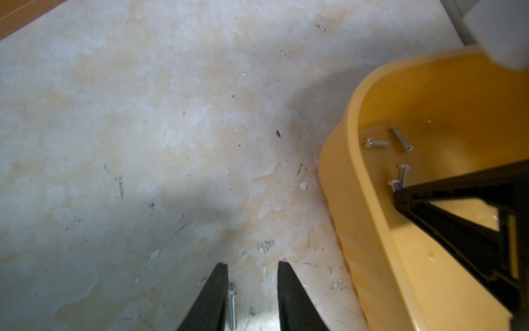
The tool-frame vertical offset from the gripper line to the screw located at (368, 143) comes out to 3.2 centimeters up.
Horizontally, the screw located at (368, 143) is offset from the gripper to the right.
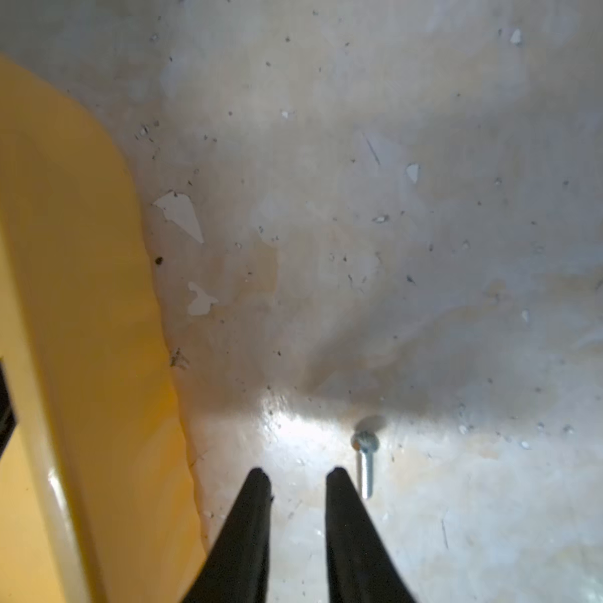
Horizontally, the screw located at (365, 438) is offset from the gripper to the right.
